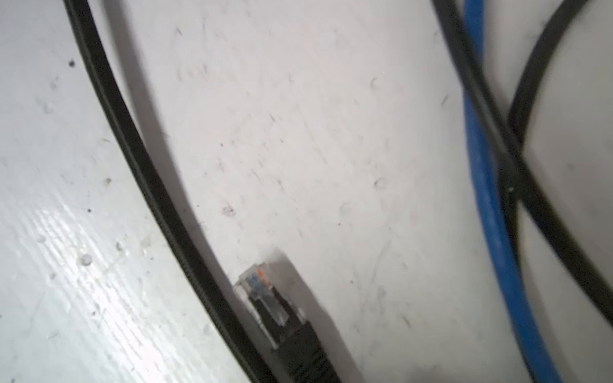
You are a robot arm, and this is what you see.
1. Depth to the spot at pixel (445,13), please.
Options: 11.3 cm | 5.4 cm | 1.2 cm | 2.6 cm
11.3 cm
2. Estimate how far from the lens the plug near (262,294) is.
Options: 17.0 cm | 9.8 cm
9.8 cm
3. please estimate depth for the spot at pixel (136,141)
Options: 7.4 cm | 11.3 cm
11.3 cm
